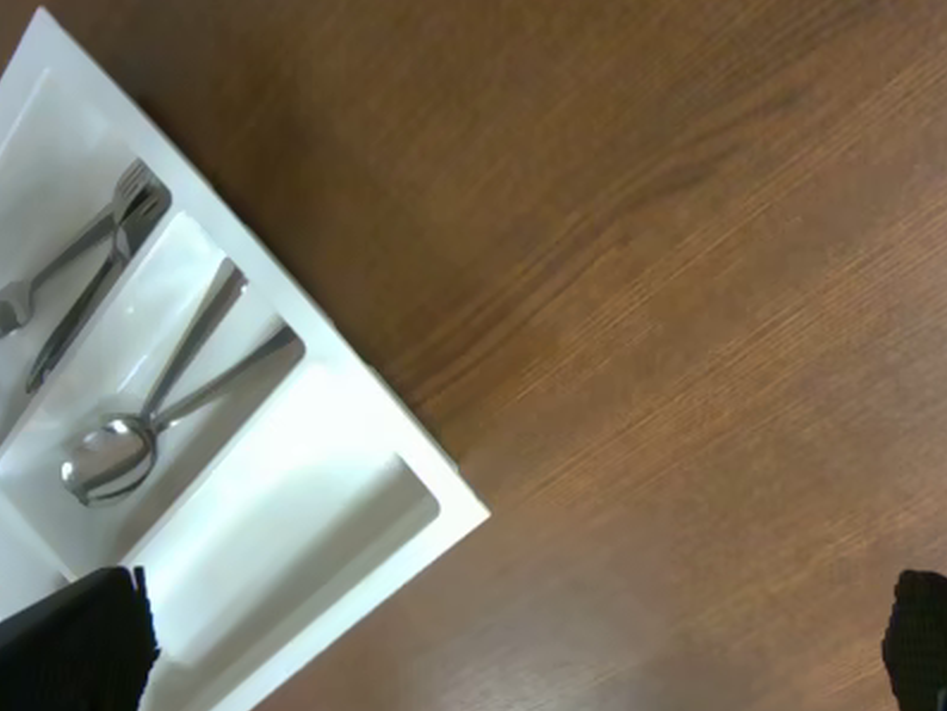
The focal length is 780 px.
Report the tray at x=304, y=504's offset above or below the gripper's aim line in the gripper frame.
Down 21.3 cm
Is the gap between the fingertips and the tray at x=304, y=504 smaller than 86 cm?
Yes
